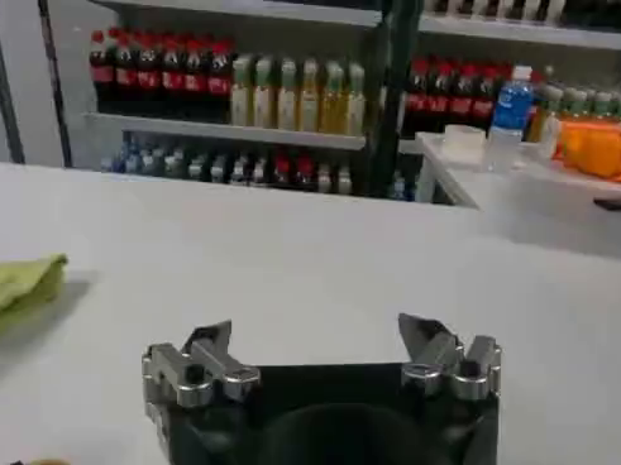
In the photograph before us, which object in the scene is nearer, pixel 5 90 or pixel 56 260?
pixel 56 260

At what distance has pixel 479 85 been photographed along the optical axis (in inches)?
51.09

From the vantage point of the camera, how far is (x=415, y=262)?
0.485 meters

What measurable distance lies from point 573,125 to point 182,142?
4.001ft

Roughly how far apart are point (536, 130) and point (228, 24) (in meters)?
1.130

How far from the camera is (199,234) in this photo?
1.635 feet

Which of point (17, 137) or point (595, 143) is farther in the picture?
point (17, 137)

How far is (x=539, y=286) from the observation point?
461 mm

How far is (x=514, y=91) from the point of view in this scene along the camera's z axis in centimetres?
80.3

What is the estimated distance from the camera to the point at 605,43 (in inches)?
49.29

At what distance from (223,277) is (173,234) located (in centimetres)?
11.1

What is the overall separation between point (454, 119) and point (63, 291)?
4.112ft

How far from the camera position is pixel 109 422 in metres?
0.265

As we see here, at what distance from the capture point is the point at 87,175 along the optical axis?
633 mm

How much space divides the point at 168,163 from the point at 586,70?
1.558m

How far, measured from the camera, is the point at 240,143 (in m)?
1.534

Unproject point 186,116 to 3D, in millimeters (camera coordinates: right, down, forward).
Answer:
(-391, -364, 1301)

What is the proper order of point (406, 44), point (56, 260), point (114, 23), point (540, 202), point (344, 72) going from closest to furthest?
1. point (56, 260)
2. point (540, 202)
3. point (406, 44)
4. point (344, 72)
5. point (114, 23)

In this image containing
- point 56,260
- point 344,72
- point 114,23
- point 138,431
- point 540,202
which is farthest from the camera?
point 114,23

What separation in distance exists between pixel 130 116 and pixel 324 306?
1133 mm

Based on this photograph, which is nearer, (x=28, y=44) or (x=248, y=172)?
(x=248, y=172)

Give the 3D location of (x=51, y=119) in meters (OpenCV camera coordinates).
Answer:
(-1.205, -0.525, 1.894)

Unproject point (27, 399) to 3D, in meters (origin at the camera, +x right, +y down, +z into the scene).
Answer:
(-0.194, 0.114, 0.275)
